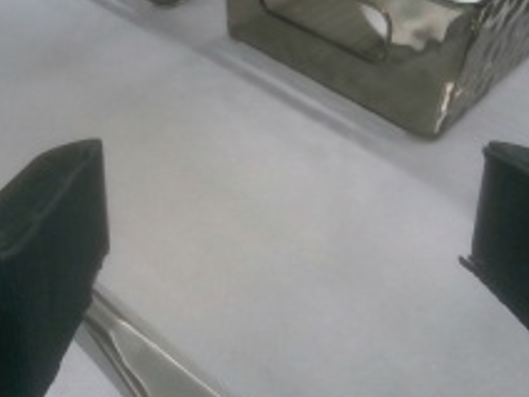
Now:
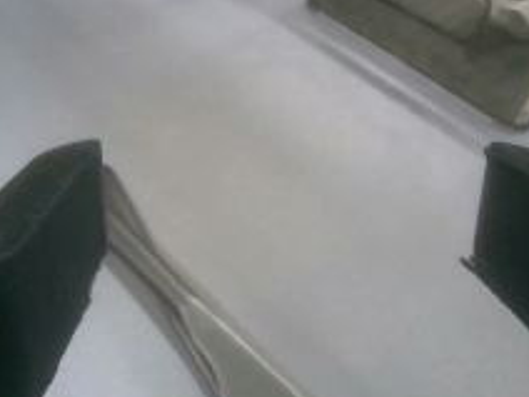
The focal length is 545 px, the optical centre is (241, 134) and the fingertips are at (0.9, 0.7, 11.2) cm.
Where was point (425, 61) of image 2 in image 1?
[341, 82]
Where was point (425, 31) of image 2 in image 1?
[340, 54]
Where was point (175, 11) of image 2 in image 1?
[102, 47]
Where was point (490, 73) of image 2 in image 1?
[400, 89]
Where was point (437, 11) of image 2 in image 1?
[351, 35]
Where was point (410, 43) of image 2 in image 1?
[326, 66]
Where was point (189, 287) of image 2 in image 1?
[118, 311]
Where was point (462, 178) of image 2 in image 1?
[380, 188]
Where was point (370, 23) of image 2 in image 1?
[288, 50]
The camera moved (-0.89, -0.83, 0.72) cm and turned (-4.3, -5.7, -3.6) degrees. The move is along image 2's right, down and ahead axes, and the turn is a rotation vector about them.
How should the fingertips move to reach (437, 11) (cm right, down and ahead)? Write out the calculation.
In image 1: (351, 35)
Lens distortion: small, but the shift is too small to rely on once the turn is undone
Estimated depth ~ 26.6 cm
Right of the camera ~ 9.7 cm
Down from the camera ~ -6.1 cm
From the fingertips = (right, down, depth) - fingertips = (9.7, -6.1, 26.6) - (0.9, 0.7, 11.2) = (8.8, -6.8, 15.4) cm
Is that point where the fingertips would close? no
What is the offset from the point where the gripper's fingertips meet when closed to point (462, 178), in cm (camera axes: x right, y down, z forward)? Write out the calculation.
In image 1: (380, 188)
Lens distortion: small
Without the rotation = (380, 188) rotated by (4.3, 5.7, 3.6) degrees = (436, 159)
Disparity in x = 436 - 462 = -26 px
Pixels from centre = 436 - 241 = 195 px
Depth = (focal length * move right - pixels from centre * move ahead) / disparity = (545 * (-0.89) - 195 * 0.72) / (-26) = (-485.05 - 140.4) / (-26) = -625.45 / (-26) = 24.1 cm
Right of the camera = (x - centre x) * depth / focal length = (462 - 241) * 24.1 / 545 = 9.8 cm
Down from the camera = (y - centre y) * depth / focal length = (178 - 134) * 24.1 / 545 = 1.9 cm
From the fingertips = (right, down, depth) - fingertips = (9.8, 1.9, 24.1) - (0.9, 0.7, 11.2) = (8.9, 1.2, 12.9) cm
Is that point where the fingertips would close? no
